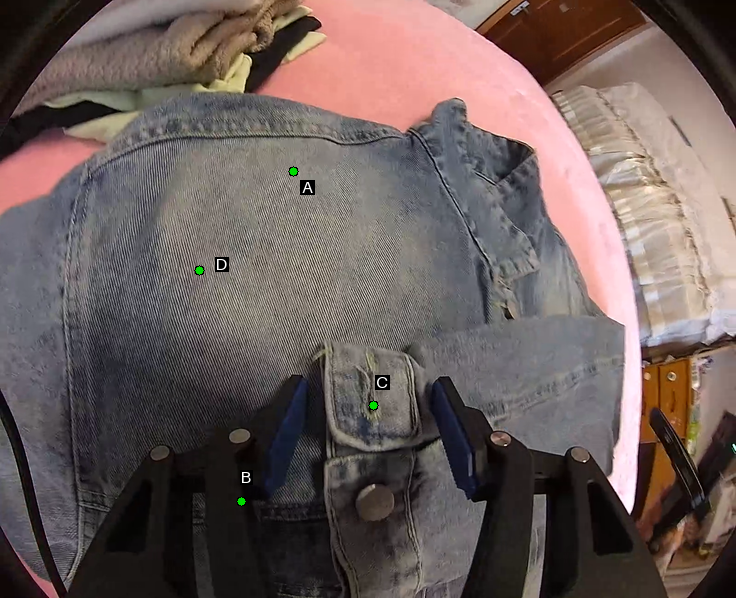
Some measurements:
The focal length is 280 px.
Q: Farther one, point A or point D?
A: point A
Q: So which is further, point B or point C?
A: point C
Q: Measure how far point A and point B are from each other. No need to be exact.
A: 0.13 metres
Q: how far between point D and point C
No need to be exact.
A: 0.08 metres
